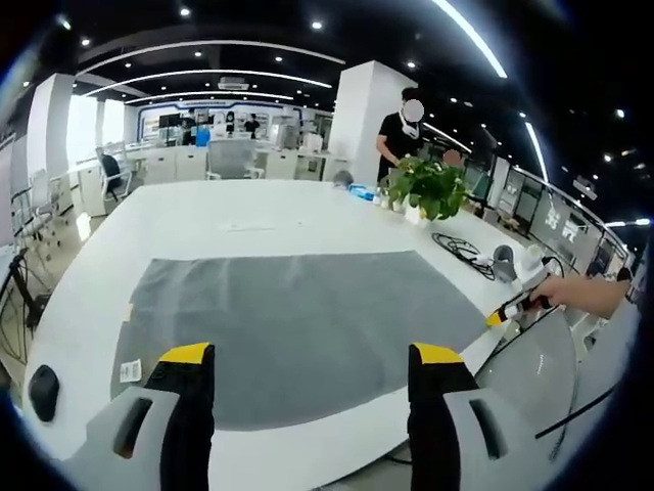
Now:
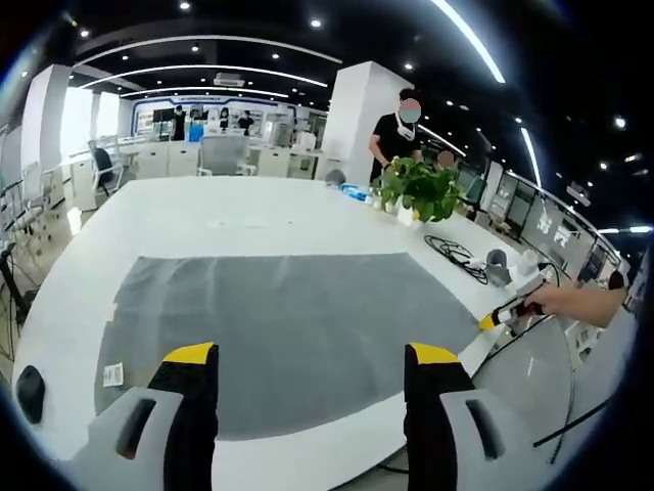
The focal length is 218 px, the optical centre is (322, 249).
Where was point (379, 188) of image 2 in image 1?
[387, 188]
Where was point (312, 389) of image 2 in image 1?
[321, 382]
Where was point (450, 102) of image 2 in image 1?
[454, 99]
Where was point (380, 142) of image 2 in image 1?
[388, 142]
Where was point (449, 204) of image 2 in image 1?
[455, 201]
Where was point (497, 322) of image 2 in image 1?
[503, 318]
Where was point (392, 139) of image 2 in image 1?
[399, 138]
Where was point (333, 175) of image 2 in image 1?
[341, 176]
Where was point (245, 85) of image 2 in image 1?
[250, 88]
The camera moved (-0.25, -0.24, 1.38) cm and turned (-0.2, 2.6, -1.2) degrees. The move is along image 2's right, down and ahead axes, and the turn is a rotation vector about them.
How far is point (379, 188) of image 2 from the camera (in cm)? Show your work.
In image 1: (387, 188)
Lens distortion: small
Corrected for the turn = (387, 188) rotated by (0.2, -2.6, 1.2) degrees = (378, 189)
Shift in x = 378 − 379 = -1 px, too small to triangulate
Depth ≈ 95.6 cm
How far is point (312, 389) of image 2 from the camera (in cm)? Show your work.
In image 1: (321, 382)
Lens distortion: too large to triangulate
Depth ≈ 22.6 cm
